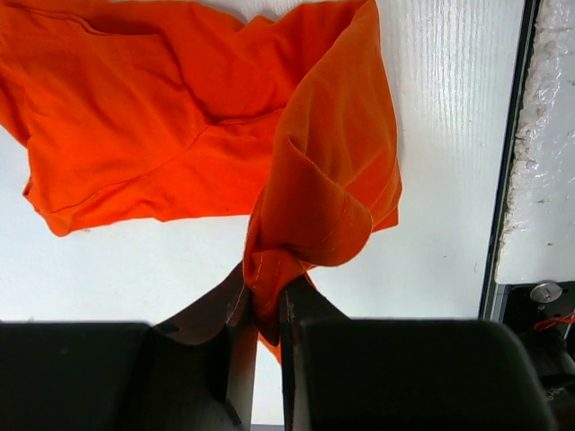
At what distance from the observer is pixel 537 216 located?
327 mm

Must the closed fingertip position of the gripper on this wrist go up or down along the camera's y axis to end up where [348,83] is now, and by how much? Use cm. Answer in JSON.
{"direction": "up", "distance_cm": 8.6}

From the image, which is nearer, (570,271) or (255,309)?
(255,309)

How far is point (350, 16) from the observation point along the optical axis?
0.805 ft

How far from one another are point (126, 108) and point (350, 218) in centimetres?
26.2

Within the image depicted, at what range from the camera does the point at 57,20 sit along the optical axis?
0.271 meters

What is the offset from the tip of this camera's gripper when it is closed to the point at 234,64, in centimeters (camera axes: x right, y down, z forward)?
(-3.3, -14.1, 12.7)

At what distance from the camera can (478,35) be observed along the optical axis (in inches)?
9.84

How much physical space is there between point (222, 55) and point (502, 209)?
0.287 meters

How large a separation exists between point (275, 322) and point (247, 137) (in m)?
0.224

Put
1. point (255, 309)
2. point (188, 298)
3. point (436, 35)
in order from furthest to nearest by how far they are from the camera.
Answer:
1. point (188, 298)
2. point (436, 35)
3. point (255, 309)

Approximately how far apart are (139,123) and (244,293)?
266 mm

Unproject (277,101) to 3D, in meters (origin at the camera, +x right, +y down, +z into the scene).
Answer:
(-0.006, -0.099, 0.291)

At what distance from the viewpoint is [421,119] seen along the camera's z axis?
290mm

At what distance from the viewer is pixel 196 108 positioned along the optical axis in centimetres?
29.6

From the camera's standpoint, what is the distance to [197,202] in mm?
360

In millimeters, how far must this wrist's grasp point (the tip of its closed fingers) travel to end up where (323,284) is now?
279

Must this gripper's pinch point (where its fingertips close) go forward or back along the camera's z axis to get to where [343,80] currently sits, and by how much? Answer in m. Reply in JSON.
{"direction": "forward", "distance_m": 0.021}

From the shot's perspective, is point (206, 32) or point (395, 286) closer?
point (206, 32)

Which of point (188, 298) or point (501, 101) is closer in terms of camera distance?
point (501, 101)

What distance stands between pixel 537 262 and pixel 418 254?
119 millimetres

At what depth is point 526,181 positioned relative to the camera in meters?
0.309

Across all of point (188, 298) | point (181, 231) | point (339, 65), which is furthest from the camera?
point (188, 298)

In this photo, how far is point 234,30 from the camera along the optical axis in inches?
10.26

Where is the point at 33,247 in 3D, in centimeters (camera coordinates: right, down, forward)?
(-31.8, 3.3, 44.1)

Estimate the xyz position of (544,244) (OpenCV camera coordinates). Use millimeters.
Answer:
(257, 23, 343)

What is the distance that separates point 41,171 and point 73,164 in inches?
1.20
